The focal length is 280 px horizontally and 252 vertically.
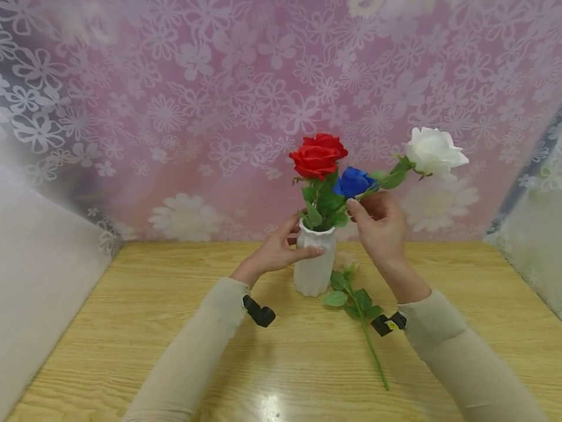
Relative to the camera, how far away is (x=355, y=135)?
550mm

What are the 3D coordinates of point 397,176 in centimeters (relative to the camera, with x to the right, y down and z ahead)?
(17.1, -5.6, 41.3)

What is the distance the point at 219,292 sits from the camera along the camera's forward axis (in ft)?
1.39

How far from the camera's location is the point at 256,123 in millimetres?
539

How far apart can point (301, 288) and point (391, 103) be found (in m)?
0.45

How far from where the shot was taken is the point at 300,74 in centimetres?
47.8

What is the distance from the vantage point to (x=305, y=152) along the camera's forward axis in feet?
1.47

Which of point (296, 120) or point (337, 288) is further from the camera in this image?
point (337, 288)

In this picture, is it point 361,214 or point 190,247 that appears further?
point 190,247

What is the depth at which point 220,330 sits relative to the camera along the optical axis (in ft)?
1.27

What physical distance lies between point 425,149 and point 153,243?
2.313 feet

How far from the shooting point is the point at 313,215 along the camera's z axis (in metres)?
0.48

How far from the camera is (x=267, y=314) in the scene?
0.45 metres

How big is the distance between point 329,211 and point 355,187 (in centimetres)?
7.6

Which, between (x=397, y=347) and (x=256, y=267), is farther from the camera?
(x=397, y=347)

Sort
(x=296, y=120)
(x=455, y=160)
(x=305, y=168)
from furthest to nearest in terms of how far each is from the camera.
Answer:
(x=296, y=120) → (x=305, y=168) → (x=455, y=160)

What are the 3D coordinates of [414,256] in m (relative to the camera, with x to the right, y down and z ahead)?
(0.343, 0.129, 0.725)

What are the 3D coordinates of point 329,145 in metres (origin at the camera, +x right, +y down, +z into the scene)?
(0.081, -0.121, 0.471)

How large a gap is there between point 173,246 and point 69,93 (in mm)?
445

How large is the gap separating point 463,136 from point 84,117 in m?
0.72

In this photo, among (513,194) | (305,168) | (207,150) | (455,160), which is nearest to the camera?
(455,160)

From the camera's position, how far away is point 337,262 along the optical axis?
655 mm

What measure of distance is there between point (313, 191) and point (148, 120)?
325mm
